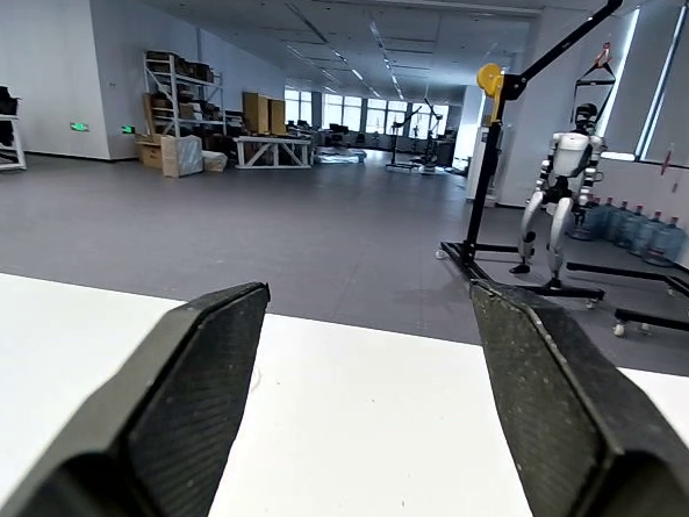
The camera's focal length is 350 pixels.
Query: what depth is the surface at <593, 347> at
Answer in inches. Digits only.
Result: 2.4
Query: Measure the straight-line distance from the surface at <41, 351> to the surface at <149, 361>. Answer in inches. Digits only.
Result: 17.1
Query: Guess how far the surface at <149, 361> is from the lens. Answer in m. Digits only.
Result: 0.061
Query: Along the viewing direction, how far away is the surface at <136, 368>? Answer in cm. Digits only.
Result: 6.0
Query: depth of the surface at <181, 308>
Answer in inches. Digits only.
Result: 3.0
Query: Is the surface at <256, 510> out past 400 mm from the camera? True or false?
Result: False.
